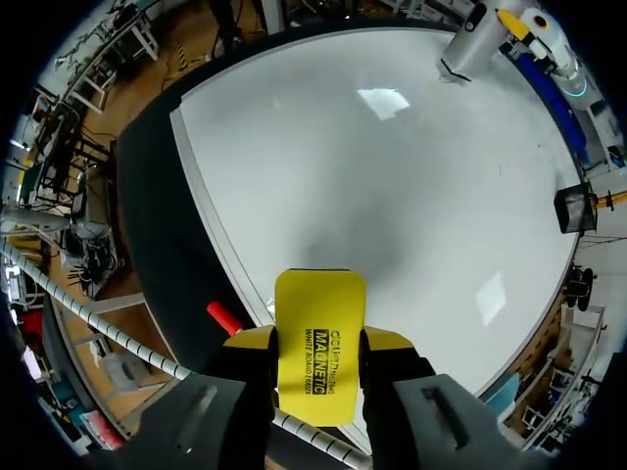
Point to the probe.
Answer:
(470, 51)

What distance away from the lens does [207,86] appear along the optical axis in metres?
0.19

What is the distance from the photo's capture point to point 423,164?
0.606 ft

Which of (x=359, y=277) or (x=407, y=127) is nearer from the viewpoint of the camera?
(x=359, y=277)

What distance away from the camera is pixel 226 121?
0.620 ft

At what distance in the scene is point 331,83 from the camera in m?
0.19

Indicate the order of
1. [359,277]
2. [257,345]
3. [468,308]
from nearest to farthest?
1. [257,345]
2. [359,277]
3. [468,308]

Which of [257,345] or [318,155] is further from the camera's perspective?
[318,155]

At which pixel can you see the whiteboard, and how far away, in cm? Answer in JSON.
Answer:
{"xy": [392, 176], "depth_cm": 18.3}

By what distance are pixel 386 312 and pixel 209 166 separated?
22.8 cm

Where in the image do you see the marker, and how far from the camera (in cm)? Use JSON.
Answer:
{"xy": [223, 317], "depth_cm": 17.1}

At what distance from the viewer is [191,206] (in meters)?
0.18

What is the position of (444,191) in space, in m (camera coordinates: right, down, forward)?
(0.131, -0.050, 0.182)

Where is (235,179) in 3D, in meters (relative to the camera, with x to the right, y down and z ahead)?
(-0.081, -0.058, 0.184)

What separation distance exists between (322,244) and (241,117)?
0.548 feet

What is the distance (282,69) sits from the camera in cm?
19.5

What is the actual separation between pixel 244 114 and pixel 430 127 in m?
0.21

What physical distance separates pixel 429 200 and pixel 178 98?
35.5 centimetres

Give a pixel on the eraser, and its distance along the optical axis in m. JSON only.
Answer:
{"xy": [320, 345], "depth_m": 0.095}

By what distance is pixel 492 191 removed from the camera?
0.601 feet

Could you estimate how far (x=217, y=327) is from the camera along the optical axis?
17.6 centimetres
